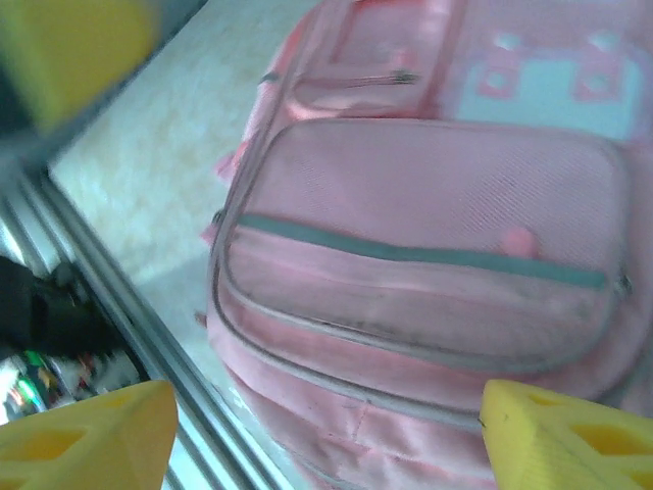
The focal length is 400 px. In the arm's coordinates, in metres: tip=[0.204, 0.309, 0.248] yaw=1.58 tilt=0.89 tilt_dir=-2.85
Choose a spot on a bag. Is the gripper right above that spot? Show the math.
Bag: at (432, 232)
Where the gripper would land: (405, 407)
Offset right in the picture ≈ 0.022 m
Offset up in the picture ≈ 0.090 m
Picture right, in the arm's axes = (cos(yaw), sin(yaw)) = (cos(1.58), sin(1.58)) = (-0.009, 1.000)
Picture up, in the arm's axes = (-sin(yaw), cos(yaw)) = (-1.000, -0.009)
Move = offset right * picture right + offset up * picture up = 0.022 * (-0.009, 1.000) + 0.090 * (-1.000, -0.009) = (-0.090, 0.021) m
Goal = tip + move = (0.204, 0.309) + (-0.090, 0.021) = (0.114, 0.330) m
Length of the move = sqrt((-0.090)^2 + 0.021^2) = 0.092 m
Lined up (within 0.02 m)? 0.092 >= 0.02, so no
